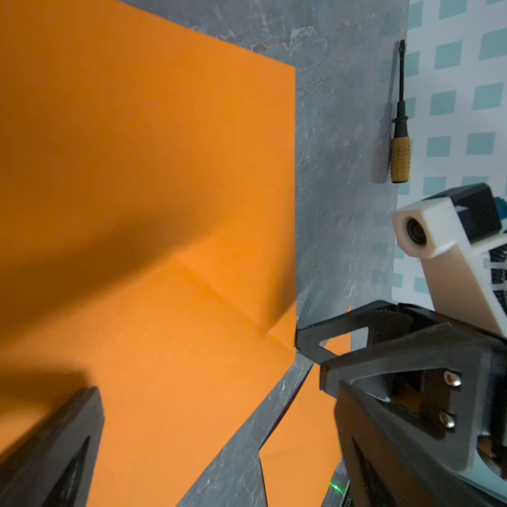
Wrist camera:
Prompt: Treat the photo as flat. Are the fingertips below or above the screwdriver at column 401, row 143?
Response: Below

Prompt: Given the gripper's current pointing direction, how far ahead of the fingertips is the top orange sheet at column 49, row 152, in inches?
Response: Approximately 0.8 inches

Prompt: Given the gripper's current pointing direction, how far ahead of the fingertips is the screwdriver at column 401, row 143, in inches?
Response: Approximately 12.7 inches

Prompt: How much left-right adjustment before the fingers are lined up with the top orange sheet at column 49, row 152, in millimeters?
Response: Left: 46 millimeters

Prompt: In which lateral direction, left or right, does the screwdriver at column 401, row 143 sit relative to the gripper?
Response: Right

